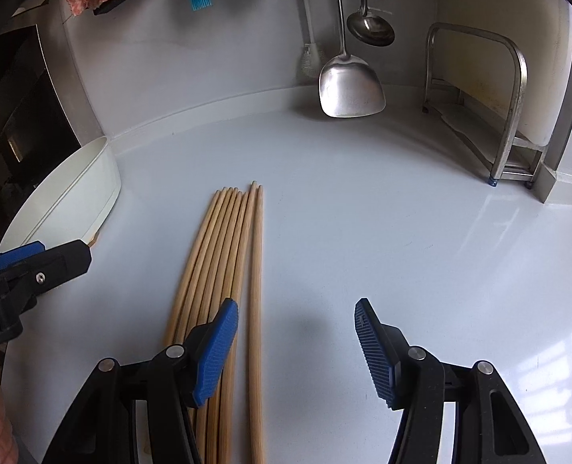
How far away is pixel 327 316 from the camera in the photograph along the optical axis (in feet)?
0.471

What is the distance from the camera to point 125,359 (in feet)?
0.453

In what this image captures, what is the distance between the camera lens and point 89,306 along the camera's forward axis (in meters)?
0.176

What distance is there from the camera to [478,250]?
0.500 ft

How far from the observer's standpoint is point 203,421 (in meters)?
0.103

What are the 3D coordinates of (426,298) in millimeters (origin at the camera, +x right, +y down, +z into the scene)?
(92, 43, 138)

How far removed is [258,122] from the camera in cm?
37.0

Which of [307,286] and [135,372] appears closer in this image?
[135,372]

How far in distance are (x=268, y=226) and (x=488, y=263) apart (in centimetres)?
18.5

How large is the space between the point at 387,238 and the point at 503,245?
11.2 centimetres

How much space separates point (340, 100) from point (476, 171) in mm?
201

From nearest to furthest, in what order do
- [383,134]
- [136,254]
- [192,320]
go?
[192,320], [136,254], [383,134]

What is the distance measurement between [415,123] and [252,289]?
331 millimetres

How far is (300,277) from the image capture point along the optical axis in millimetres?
166

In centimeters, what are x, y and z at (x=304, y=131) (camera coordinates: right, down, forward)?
(2.5, -14.0, 31.9)

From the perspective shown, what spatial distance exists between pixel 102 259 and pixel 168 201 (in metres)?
0.103

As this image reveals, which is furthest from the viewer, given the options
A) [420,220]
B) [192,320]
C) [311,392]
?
[420,220]

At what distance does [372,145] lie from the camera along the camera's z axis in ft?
0.890

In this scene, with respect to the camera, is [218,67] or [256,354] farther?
[218,67]

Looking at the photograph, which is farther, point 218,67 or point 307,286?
point 218,67

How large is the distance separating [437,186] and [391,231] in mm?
85

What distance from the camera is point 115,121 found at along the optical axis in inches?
16.05

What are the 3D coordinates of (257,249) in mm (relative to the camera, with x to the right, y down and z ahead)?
(-22, 13, 185)
